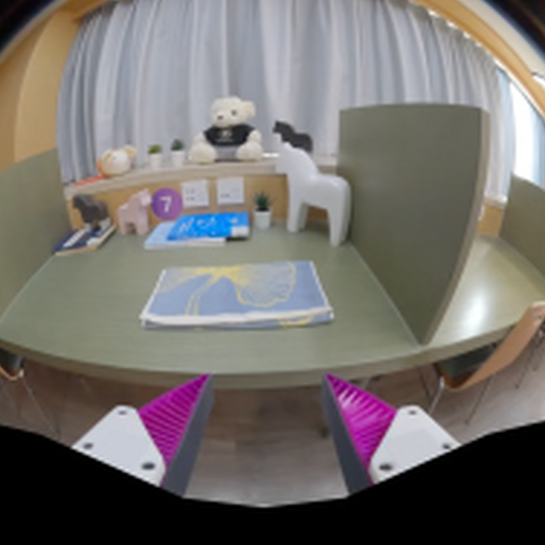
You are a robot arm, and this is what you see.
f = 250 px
Query: How far from the camera would you say the spot at pixel x=273, y=97 is, in mm? Digits only.
Result: 916
Query: At what distance from the camera does the spot at pixel x=94, y=300 appear, in mm? Digits only.
Result: 473
Query: Depth-wise, the spot at pixel x=172, y=189 or the spot at pixel x=352, y=71: which comes first?
Result: spot at pixel x=172, y=189
